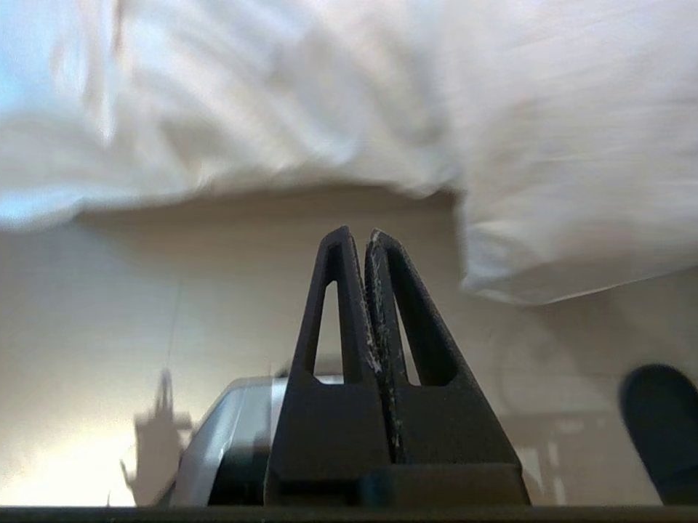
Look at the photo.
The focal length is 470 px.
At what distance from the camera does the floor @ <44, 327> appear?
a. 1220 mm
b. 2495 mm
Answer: a
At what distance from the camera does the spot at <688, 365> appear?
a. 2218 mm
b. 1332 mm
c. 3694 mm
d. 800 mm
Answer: d
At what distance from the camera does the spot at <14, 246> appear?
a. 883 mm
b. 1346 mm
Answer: b
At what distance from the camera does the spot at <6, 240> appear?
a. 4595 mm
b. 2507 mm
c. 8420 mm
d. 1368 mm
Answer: d
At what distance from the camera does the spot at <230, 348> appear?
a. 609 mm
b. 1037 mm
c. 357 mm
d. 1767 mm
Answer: b
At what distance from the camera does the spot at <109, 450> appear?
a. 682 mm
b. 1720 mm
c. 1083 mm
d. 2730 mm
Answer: c
